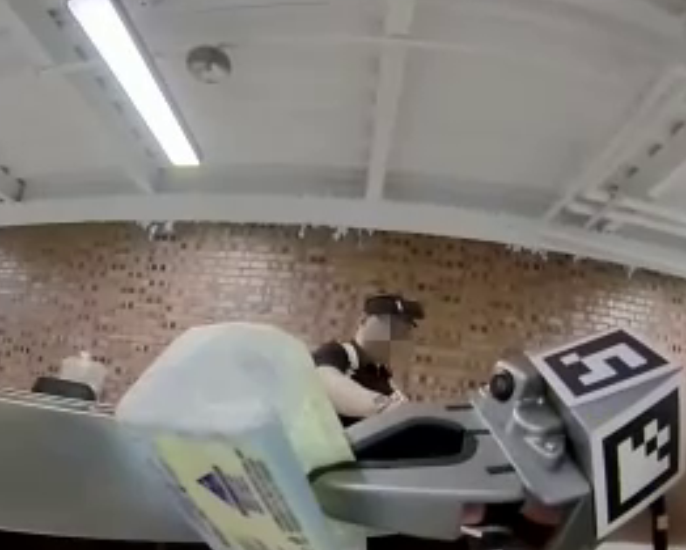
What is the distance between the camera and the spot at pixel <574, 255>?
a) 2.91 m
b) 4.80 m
a
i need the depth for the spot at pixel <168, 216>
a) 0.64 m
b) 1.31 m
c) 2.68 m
c
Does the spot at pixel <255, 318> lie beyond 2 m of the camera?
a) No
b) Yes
b
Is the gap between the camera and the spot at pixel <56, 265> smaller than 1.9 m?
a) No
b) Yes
a
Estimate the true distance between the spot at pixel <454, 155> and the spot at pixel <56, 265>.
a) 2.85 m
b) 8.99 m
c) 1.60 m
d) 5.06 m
a
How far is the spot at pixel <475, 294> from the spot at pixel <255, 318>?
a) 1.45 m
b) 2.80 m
a
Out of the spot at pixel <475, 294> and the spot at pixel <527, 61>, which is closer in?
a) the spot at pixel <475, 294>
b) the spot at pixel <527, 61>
b
